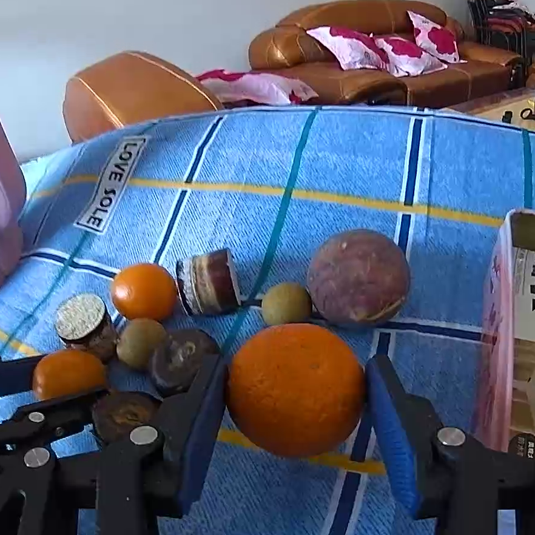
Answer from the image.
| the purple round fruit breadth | 0.050 m |
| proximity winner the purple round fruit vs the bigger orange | the bigger orange |
